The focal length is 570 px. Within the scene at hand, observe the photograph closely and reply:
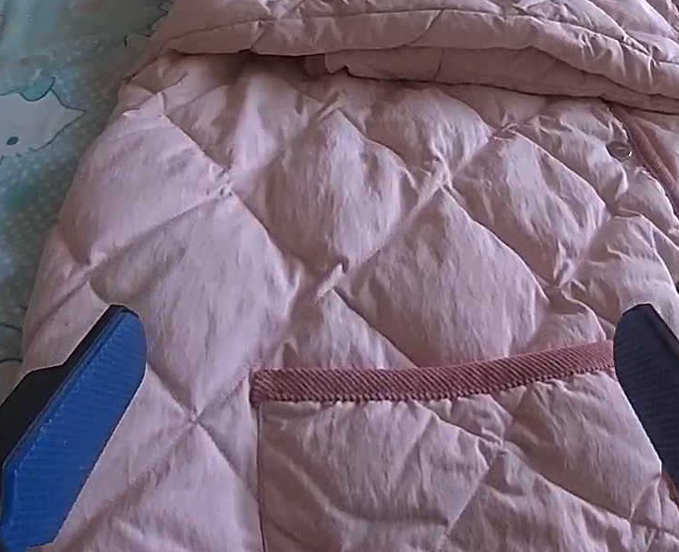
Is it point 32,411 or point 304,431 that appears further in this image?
point 304,431

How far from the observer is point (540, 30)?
0.27 m

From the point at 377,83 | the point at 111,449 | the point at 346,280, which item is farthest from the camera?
the point at 377,83

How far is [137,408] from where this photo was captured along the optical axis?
176 millimetres

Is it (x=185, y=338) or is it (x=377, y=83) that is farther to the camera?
(x=377, y=83)

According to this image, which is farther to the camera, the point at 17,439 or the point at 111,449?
the point at 111,449

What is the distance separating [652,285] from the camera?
0.739ft

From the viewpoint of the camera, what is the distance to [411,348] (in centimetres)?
20.5

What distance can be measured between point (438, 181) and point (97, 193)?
5.89 inches

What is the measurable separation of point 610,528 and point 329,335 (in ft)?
0.41

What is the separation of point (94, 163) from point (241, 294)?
9.3 cm

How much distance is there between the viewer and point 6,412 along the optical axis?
0.257 ft

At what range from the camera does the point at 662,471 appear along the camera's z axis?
0.18 meters

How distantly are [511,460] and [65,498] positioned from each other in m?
0.14

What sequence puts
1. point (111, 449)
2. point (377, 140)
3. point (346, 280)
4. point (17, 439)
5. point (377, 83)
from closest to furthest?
1. point (17, 439)
2. point (111, 449)
3. point (346, 280)
4. point (377, 140)
5. point (377, 83)

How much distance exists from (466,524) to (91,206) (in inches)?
7.15

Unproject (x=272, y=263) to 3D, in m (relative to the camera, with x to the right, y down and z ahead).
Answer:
(-0.025, -0.004, 0.218)

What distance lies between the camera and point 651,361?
95 millimetres

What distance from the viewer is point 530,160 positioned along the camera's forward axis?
273 mm

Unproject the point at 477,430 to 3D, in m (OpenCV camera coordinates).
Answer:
(0.046, 0.054, 0.188)

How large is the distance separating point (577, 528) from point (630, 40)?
27.9 centimetres

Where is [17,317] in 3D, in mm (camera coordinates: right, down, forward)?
(-133, 23, 212)

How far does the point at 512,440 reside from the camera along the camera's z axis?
187mm
